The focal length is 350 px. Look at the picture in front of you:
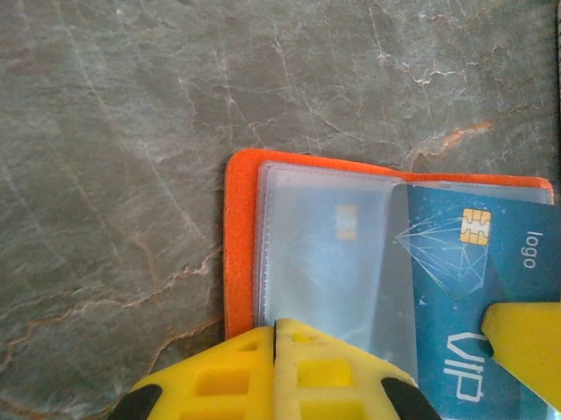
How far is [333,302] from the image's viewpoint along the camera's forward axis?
0.106 metres

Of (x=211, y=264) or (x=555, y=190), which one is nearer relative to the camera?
(x=211, y=264)

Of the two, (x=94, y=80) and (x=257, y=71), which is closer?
(x=94, y=80)

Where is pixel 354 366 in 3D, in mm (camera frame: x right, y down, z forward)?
(14, 30, 68)

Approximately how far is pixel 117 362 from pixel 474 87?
0.196 meters

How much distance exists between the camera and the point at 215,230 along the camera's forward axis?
0.309 ft

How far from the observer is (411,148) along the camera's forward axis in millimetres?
146

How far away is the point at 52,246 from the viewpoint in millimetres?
73

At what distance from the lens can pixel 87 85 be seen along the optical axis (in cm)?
7.9

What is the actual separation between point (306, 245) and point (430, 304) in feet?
0.159

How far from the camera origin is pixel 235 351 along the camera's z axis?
7.4 centimetres

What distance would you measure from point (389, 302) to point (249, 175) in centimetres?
6.2

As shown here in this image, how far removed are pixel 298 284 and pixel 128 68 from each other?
7.2 centimetres

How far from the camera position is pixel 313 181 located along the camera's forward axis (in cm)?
10.5

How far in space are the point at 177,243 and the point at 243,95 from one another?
4.7cm

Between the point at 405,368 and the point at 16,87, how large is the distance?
0.131 meters

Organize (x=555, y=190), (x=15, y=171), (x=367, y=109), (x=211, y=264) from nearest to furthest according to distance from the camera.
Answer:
1. (x=15, y=171)
2. (x=211, y=264)
3. (x=367, y=109)
4. (x=555, y=190)

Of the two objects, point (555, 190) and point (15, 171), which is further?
point (555, 190)

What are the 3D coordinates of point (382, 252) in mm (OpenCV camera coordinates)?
(34, 14, 116)

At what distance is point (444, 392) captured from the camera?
112 mm

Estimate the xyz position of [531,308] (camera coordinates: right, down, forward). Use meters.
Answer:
(0.072, 0.028, 0.100)

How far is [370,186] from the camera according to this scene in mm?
115

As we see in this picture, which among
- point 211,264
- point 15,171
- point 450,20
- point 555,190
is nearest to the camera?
point 15,171
